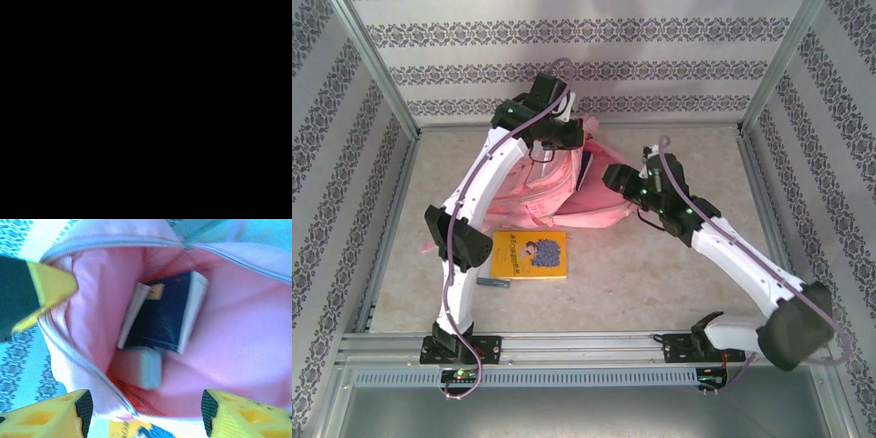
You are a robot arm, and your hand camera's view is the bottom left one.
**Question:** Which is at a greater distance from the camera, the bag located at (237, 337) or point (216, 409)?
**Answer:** The bag located at (237, 337).

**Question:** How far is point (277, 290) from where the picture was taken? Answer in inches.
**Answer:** 8.7 inches.

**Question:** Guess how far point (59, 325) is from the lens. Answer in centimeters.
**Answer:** 15.8 centimeters.

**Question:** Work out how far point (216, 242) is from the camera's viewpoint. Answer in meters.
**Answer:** 0.413 meters.

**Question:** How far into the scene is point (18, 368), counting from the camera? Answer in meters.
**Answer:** 0.636 meters.

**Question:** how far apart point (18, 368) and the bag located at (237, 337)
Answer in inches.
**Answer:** 28.1 inches.

